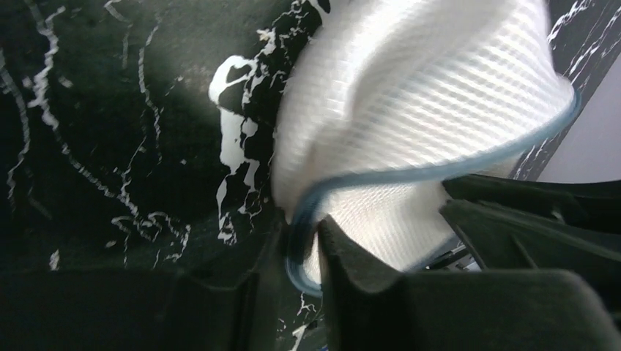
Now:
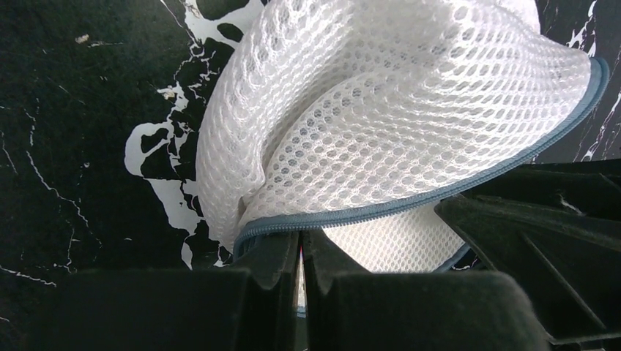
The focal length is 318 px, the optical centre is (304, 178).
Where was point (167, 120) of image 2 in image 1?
[254, 59]
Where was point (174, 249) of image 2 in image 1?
[214, 184]
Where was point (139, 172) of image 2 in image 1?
[216, 100]
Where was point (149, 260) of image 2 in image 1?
[191, 189]
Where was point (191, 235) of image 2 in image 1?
[232, 174]
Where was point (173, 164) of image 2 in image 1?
[244, 101]
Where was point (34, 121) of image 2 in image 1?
[158, 23]
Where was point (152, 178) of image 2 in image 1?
[223, 109]
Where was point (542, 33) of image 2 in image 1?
hidden
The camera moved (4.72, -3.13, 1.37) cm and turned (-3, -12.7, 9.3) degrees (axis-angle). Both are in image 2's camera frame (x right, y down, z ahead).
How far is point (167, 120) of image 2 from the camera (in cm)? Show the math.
Same point in image 1: (254, 59)
Lens distortion: small
Without the rotation = (254, 59) rotated by (3, 12.7, -9.3) degrees = (304, 46)
Shift in x = 304 - 167 = 137 px
Pixels from centre = 304 - 304 = 0 px
Depth = (focal length × move right - pixels from centre × move ahead) / shift = (318 × 4.72 - 0 × 1.37) / 137 = (1500.96 - 0) / 137 = 1500.96 / 137 = 11.0 cm
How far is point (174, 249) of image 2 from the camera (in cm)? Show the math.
Same point in image 1: (214, 184)
Lens distortion: small
Without the rotation = (214, 184) rotated by (3, 12.7, -9.3) degrees = (287, 176)
Shift in x = 287 - 174 = 113 px
Pixels from centre = 287 - 304 = -17 px
Depth = (focal length × move right - pixels from centre × move ahead) / shift = (318 × 4.72 - (-17) × 1.37) / 113 = (1500.96 - (-23.29)) / 113 = 1524.25 / 113 = 13.5 cm
